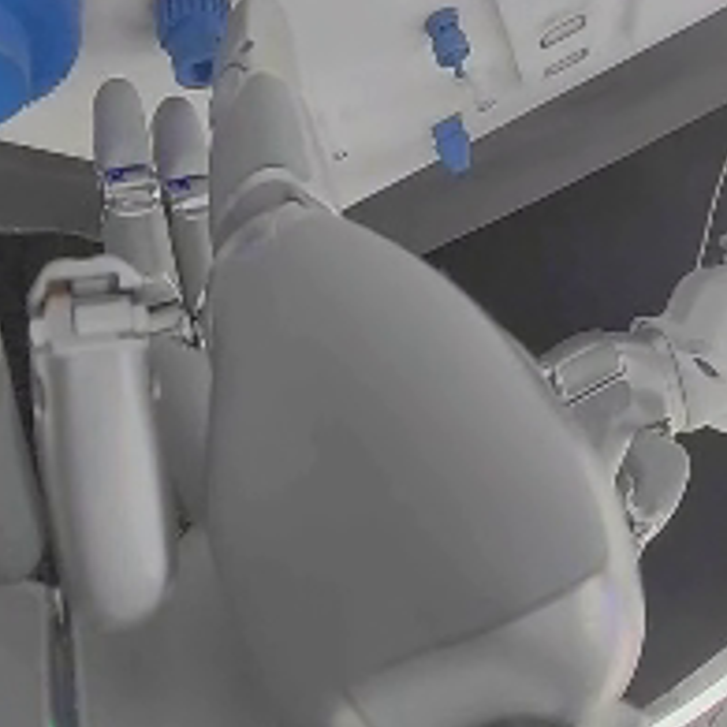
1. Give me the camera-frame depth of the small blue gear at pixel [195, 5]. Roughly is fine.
11 cm
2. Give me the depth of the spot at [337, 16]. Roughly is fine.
14 cm
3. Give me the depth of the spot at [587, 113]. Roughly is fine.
38 cm
